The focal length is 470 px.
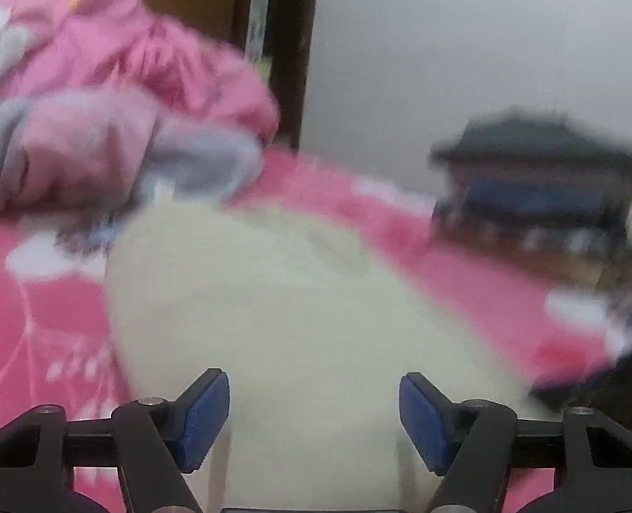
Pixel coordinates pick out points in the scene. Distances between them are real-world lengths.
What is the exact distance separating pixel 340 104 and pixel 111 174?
1.54 m

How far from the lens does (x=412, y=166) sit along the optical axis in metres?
1.67

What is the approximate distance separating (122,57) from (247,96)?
315 mm

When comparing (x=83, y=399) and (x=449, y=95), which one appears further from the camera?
(x=449, y=95)

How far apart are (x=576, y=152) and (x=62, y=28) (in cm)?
82.2

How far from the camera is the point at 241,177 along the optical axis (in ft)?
2.30

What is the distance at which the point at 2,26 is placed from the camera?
1.745ft

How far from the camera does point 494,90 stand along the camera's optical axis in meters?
1.36

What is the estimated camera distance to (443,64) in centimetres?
148.6

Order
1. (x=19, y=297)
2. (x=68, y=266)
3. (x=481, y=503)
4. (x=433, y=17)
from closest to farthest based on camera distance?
(x=481, y=503) → (x=19, y=297) → (x=68, y=266) → (x=433, y=17)

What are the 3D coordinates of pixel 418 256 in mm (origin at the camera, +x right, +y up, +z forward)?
(117, 1, 533)

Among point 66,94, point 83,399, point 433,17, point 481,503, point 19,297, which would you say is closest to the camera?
point 481,503

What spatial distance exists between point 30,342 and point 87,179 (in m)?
0.27

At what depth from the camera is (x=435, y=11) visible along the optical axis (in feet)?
4.80

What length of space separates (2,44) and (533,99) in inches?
52.76

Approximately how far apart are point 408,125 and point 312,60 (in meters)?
0.65

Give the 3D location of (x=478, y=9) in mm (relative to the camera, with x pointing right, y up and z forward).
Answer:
(529, 813, 1334)

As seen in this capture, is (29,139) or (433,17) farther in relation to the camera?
(433,17)

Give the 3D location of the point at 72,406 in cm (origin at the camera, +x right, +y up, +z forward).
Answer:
(-14.0, -8.5, 23.7)

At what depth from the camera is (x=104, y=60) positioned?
2.434 feet

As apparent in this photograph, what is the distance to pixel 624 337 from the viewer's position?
35.7cm

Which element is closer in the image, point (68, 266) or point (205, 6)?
point (68, 266)

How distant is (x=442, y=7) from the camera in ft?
4.71
